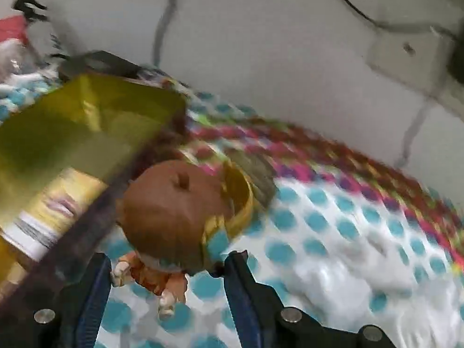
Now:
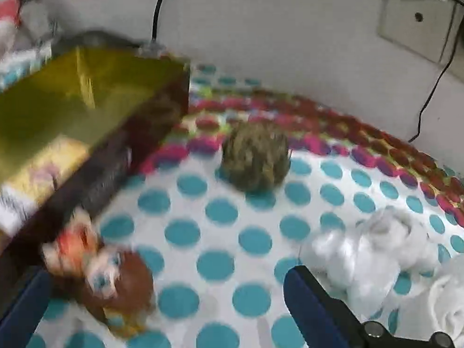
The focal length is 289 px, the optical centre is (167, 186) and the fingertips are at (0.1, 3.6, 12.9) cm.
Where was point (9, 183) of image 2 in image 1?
[25, 209]
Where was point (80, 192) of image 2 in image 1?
[91, 219]
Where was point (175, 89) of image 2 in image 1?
[177, 120]
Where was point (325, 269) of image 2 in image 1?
[305, 290]
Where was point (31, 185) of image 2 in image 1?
[48, 213]
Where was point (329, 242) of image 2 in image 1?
[309, 265]
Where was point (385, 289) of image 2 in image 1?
[358, 308]
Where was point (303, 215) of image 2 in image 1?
[288, 240]
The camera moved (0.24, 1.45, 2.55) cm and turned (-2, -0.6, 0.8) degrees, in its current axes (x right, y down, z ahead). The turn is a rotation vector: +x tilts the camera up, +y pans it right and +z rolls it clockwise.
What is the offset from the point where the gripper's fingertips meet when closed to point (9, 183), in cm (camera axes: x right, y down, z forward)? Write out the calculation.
Match in image 1: (25, 209)
Lens distortion: too large to triangulate
Depth by eye ≈ 17.9 cm
Right of the camera ≈ -10.9 cm
Down from the camera ≈ -0.2 cm
Offset = (right, down, depth) − fingertips = (-10.9, -0.2, 17.9) − (0.1, 3.6, 12.9) = (-11.0, -3.8, 5.0) cm
Between the fingers? no
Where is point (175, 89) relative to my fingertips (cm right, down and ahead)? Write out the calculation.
Match in image 1: (177, 120)
Lens distortion: too large to triangulate
Depth by eye ≈ 24.9 cm
Right of the camera ≈ 0.7 cm
Down from the camera ≈ -8.7 cm
Offset = (right, down, depth) − fingertips = (0.7, -8.7, 24.9) − (0.1, 3.6, 12.9) = (0.6, -12.3, 12.0) cm
Between the fingers? no
